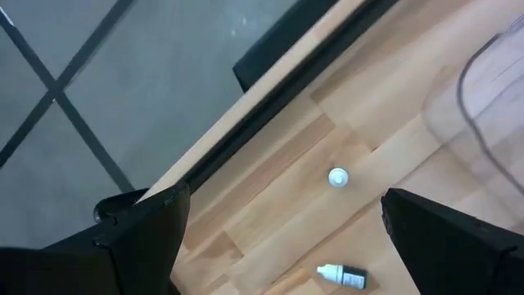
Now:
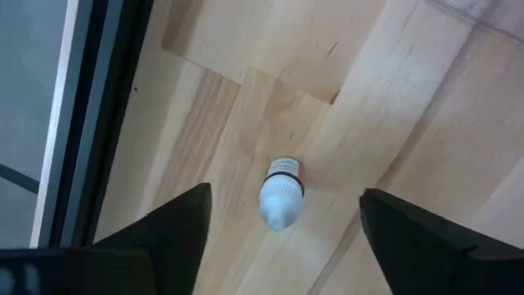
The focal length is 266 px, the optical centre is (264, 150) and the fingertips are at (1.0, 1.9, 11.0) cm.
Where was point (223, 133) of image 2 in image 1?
[317, 144]
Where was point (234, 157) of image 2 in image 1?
[317, 156]
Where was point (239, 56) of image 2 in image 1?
[341, 114]
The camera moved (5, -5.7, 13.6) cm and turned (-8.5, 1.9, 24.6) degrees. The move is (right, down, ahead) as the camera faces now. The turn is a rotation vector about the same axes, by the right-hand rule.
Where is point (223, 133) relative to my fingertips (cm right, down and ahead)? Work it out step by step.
Same point in image 1: (317, 144)
Lens distortion: small
With the camera's turn undone = (317, 144) rotated by (8.5, -1.9, -24.6) degrees = (293, 85)
Disparity in x = 293 - 223 = 70 px
Pixels from centre = 293 - 264 = 29 px
Depth = (focal length · move right - pixels from centre · move ahead) / disparity = (266 · 5 - 29 · 13.6) / 70 = (1330 - 394.4) / 70 = 935.6 / 70 = 13.4 cm
Right of the camera = (x - centre x) · depth / focal length = (223 - 264) · 13.4 / 266 = -2.1 cm
Down from the camera = (y - centre y) · depth / focal length = (133 - 150) · 13.4 / 266 = -0.9 cm
Offset = (right, down, depth) - fingertips = (-2.1, -0.9, 13.4) - (1.0, 1.9, 11.0) = (-3.1, -2.8, 2.4) cm
Between the fingers? no
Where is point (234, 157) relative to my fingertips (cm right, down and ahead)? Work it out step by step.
Same point in image 1: (317, 156)
Lens distortion: small
With the camera's turn undone = (317, 156) rotated by (8.5, -1.9, -24.6) degrees = (298, 97)
Disparity in x = 298 - 234 = 64 px
Pixels from centre = 298 - 264 = 34 px
Depth = (focal length · move right - pixels from centre · move ahead) / disparity = (266 · 5 - 34 · 13.6) / 64 = (1330 - 462.4) / 64 = 867.6 / 64 = 13.6 cm
Right of the camera = (x - centre x) · depth / focal length = (234 - 264) · 13.6 / 266 = -1.5 cm
Down from the camera = (y - centre y) · depth / focal length = (157 - 150) · 13.6 / 266 = 0.4 cm
Offset = (right, down, depth) - fingertips = (-1.5, 0.4, 13.6) - (1.0, 1.9, 11.0) = (-2.5, -1.5, 2.6) cm
Between the fingers? no
